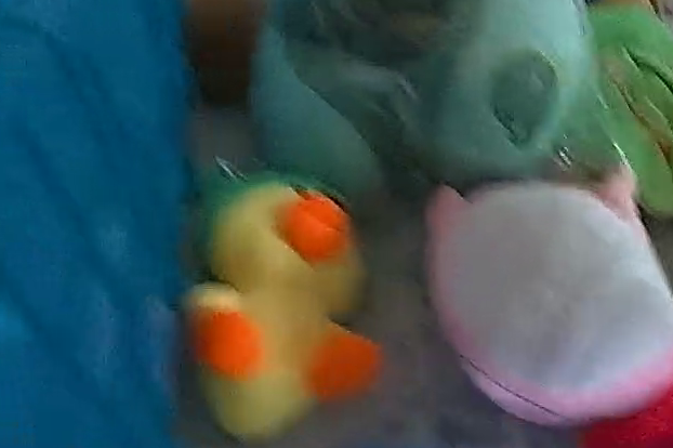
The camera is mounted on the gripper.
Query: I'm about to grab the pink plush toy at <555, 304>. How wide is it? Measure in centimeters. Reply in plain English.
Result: From the image, the width of the pink plush toy at <555, 304> is estimated at 13 centimeters.
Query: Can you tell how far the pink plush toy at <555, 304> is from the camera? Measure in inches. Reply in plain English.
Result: The estimated depth of the pink plush toy at <555, 304> from the camera is 14 inches.
